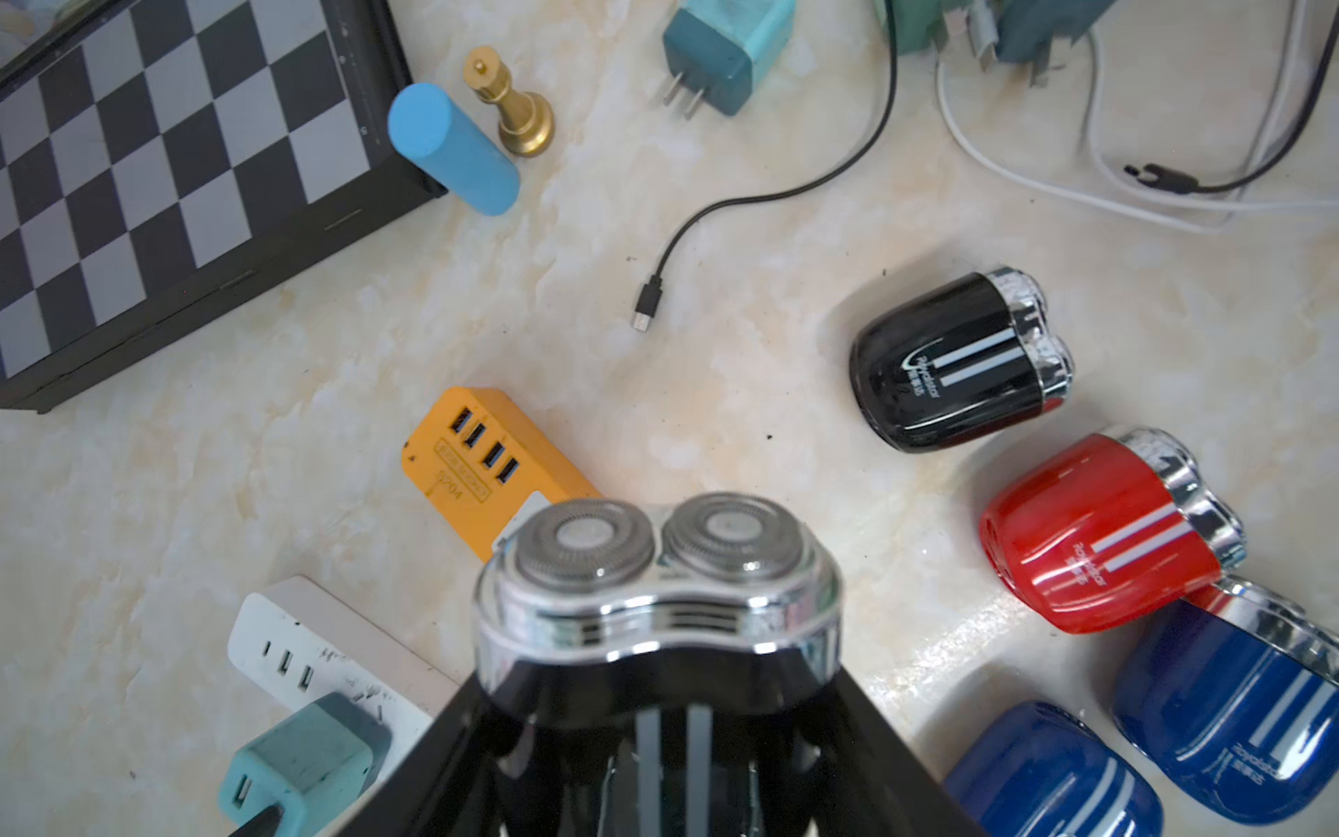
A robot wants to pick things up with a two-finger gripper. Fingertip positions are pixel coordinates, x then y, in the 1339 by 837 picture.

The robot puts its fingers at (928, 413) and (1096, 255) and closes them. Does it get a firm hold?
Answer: No

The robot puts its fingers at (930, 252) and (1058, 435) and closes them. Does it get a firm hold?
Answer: Yes

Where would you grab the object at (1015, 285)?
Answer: [[898, 278], [974, 462]]

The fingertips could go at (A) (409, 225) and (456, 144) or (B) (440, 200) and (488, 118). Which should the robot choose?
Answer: B

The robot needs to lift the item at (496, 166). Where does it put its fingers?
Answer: [[431, 206], [496, 111]]

